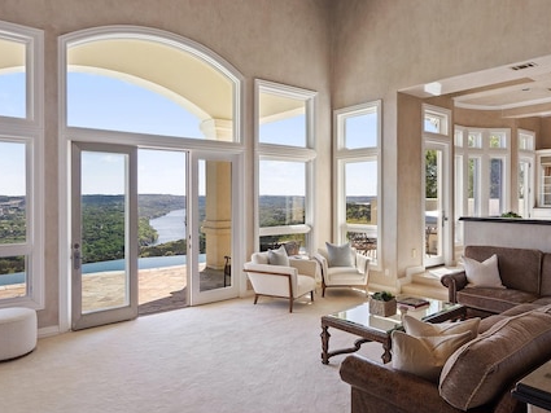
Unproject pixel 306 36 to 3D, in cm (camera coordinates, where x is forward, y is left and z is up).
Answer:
(681, -51, 287)

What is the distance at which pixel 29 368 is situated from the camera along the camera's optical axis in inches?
138

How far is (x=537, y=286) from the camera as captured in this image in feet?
15.2

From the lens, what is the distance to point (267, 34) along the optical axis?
6.31 meters

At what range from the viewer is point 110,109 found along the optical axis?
492 cm

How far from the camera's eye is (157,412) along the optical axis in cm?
280

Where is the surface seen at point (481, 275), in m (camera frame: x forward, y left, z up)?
(4.78, -2.39, -0.80)

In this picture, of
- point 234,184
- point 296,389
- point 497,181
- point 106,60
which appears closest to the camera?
point 296,389

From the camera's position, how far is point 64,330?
4.44m

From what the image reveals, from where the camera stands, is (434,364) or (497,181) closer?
(434,364)

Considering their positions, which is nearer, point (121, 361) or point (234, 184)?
point (121, 361)

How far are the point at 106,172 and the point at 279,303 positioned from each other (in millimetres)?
2867

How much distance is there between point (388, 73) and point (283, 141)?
1.94 metres

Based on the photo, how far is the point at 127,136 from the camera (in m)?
4.91

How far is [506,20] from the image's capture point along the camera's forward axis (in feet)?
16.7

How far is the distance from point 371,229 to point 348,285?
1354mm

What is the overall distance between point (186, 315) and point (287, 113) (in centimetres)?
363

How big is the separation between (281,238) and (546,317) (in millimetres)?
4674

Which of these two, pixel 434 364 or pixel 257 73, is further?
pixel 257 73

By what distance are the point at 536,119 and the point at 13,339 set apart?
1200cm

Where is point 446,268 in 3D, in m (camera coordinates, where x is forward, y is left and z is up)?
(7.41, -3.08, -1.12)

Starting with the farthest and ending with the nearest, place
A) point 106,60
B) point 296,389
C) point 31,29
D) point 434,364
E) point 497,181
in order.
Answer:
point 497,181, point 106,60, point 31,29, point 296,389, point 434,364

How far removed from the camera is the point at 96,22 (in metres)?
4.63
